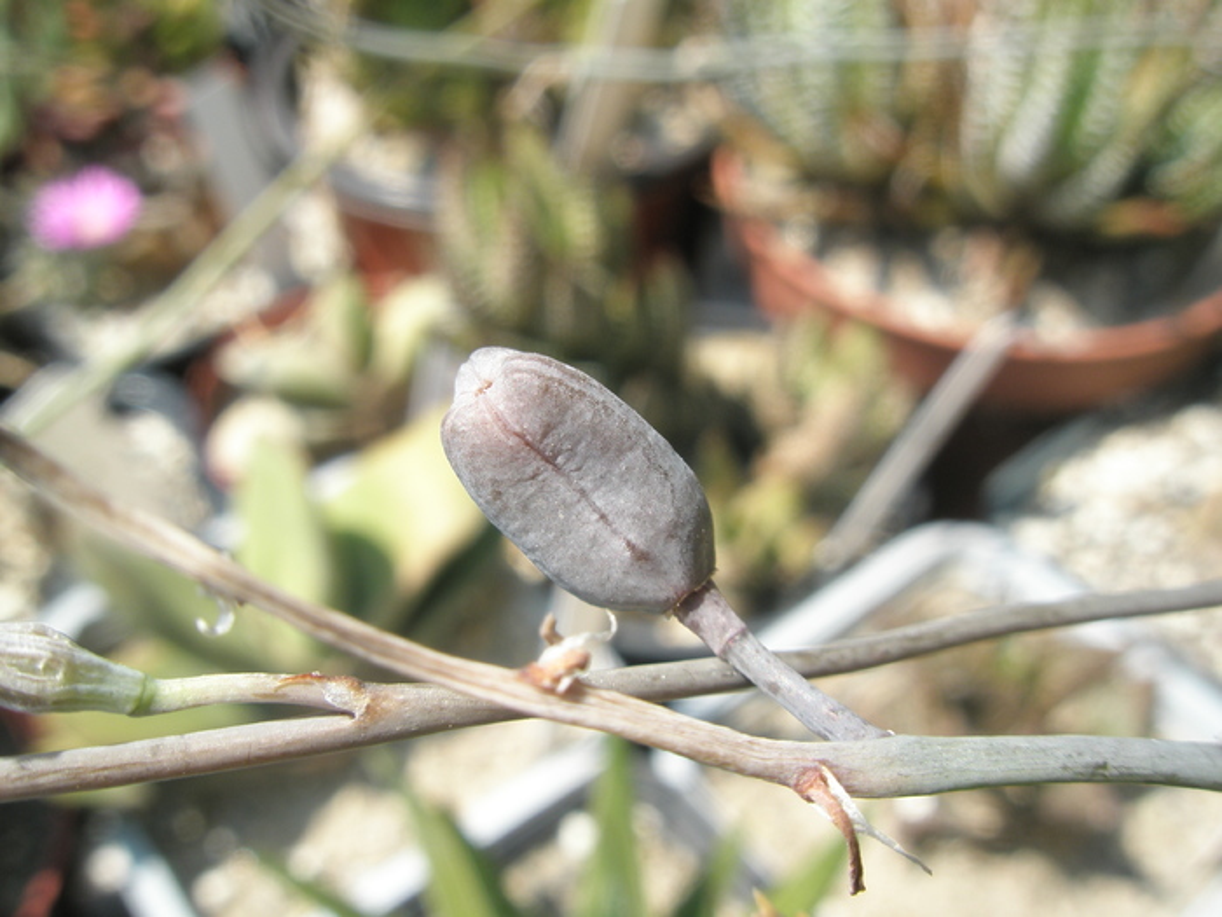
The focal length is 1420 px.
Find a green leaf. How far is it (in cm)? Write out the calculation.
Pixel: (400, 519)
Opposite edges: (374, 622), (428, 414)
Size in the image = sqrt((428 - 374)^2 + (622 - 414)^2) = 215 px
Physical size ≈ 4.7 cm
Distance from the camera = focal length * physical size / size in the image = 1420 * 4.7 / 215 = 31.0 cm
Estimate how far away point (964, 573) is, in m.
0.335
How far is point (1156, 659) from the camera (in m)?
0.307
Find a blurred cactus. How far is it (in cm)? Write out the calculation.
Pixel: (556, 261)
Opposite edges: (446, 166), (678, 365)
Size in the image = sqrt((678 - 446)^2 + (365 - 166)^2) = 306 px
Physical size ≈ 7.1 cm
Distance from the camera = focal length * physical size / size in the image = 1420 * 7.1 / 306 = 32.9 cm
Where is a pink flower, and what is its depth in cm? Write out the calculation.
Pixel: (84, 210)
Opposite edges: (28, 226), (138, 194)
Size in the image = sqrt((138 - 28)^2 + (226 - 194)^2) = 115 px
Physical size ≈ 3.5 cm
Distance from the camera = focal length * physical size / size in the image = 1420 * 3.5 / 115 = 43.2 cm
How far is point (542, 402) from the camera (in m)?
0.147
